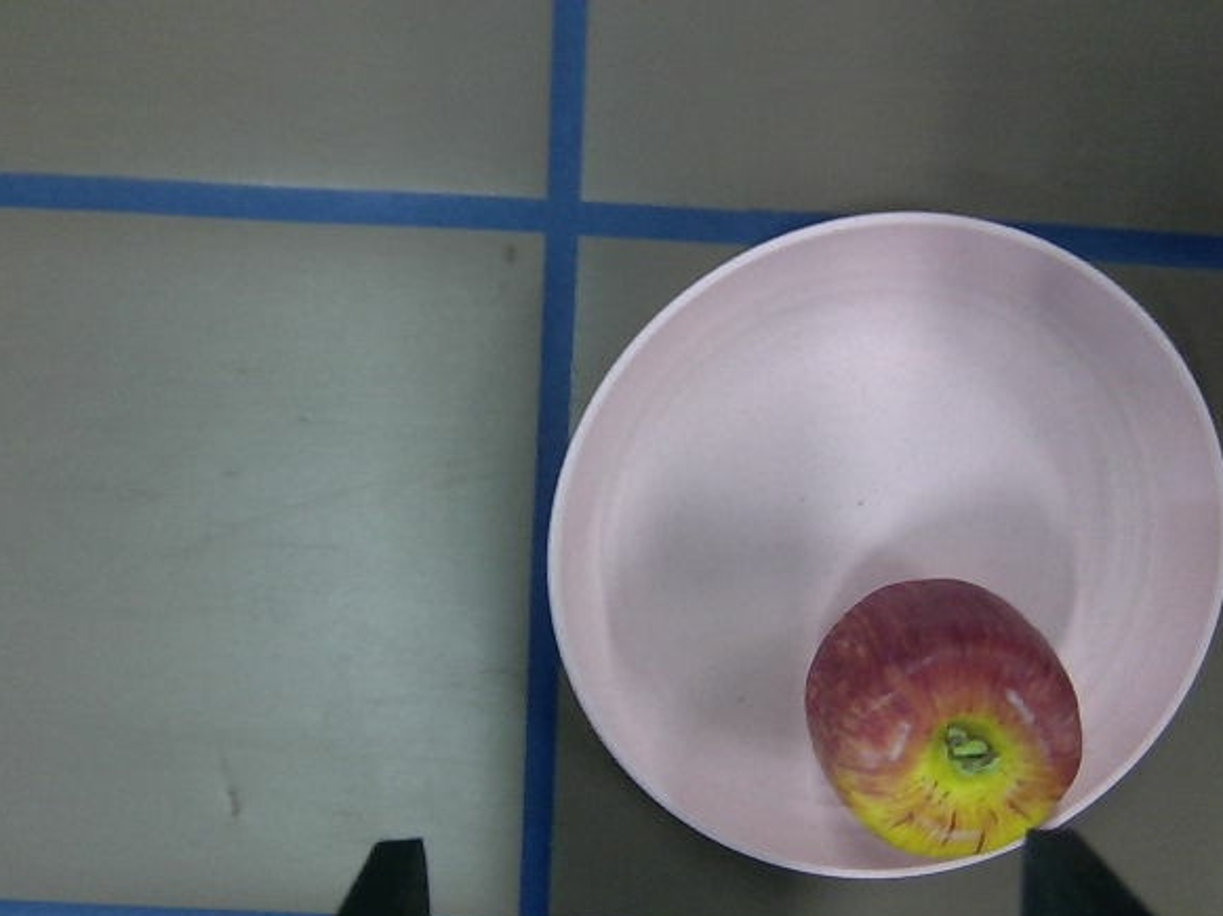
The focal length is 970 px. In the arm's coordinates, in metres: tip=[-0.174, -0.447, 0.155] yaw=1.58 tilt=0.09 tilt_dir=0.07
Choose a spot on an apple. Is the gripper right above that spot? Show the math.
Apple: at (941, 710)
Spot straight below the gripper: (677, 599)
Offset right in the image ≈ 0.064 m
Offset up in the image ≈ -0.011 m
Image right, in the arm's axes = (cos(yaw), sin(yaw)) = (cos(1.58), sin(1.58)) = (-0.009, 1.000)
Image up, in the arm's axes = (-sin(yaw), cos(yaw)) = (-1.000, -0.009)
Move = offset right × image right + offset up × image up = 0.064 × (-0.009, 1.000) + (-0.011) × (-1.000, -0.009) = (0.010, 0.064) m
Target = tip + move = (-0.174, -0.447) + (0.010, 0.064) = (-0.164, -0.383) m
Distance to move = √(0.010² + 0.064²) = 0.065 m
Lined up (within 0.02 m)? 0.065 ≥ 0.02, so no
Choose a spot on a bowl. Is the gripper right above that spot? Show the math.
Bowl: at (891, 399)
Spot straight below the gripper: (677, 599)
Offset right in the image ≈ 0.066 m
Offset up in the image ≈ 0.062 m
Image right, in the arm's axes = (cos(yaw), sin(yaw)) = (cos(1.58), sin(1.58)) = (-0.009, 1.000)
Image up, in the arm's axes = (-sin(yaw), cos(yaw)) = (-1.000, -0.009)
Move = offset right × image right + offset up × image up = 0.066 × (-0.009, 1.000) + 0.062 × (-1.000, -0.009) = (-0.063, 0.065) m
Target = tip + move = (-0.174, -0.447) + (-0.063, 0.065) = (-0.237, -0.382) m
Distance to move = √((-0.063)² + 0.065²) = 0.091 m
Lined up (within 0.02 m)? 0.091 ≥ 0.02, so no
